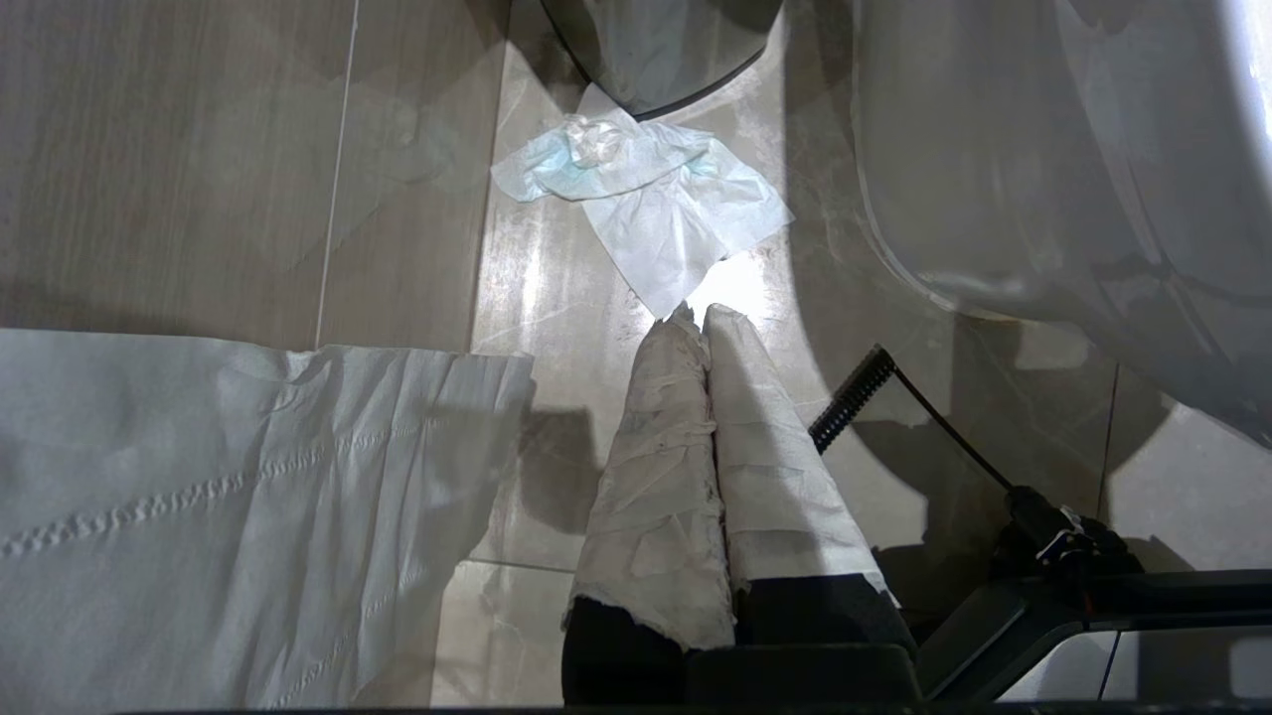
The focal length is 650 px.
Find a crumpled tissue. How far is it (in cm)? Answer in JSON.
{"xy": [645, 208], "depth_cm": 60.5}
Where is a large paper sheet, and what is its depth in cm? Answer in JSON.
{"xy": [248, 497], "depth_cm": 11.6}
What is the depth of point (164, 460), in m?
0.094
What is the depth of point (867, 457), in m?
0.609
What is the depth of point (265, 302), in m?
0.302
